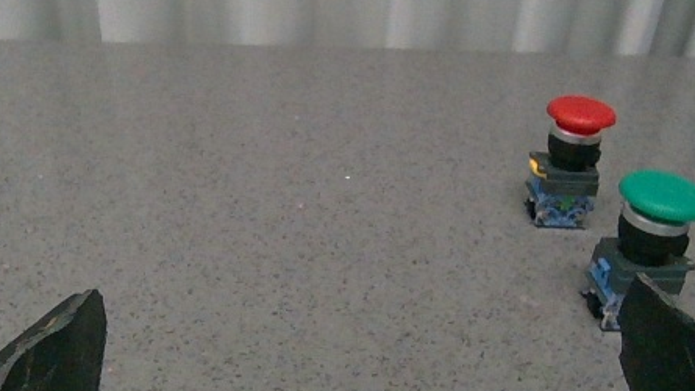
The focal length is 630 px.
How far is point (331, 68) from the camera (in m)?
0.64
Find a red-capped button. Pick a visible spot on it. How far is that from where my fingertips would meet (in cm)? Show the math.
Where the fingertips would meet: pixel (349, 305), depth: about 10.2 cm
Red-capped button: pixel (581, 116), depth: about 35.4 cm
Ahead = object depth - fingertip depth = 35.4 - 10.2 = 25.2 cm
Right of the fingertips: about 15.5 cm
Down from the fingertips: about -5.4 cm
Distance = sqrt(ahead^2 + right^2 + down^2) = sqrt(25.2^2 + 15.5^2 + (-5.4)^2) = 30.1 cm
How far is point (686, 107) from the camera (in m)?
0.56
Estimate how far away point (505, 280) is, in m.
0.34
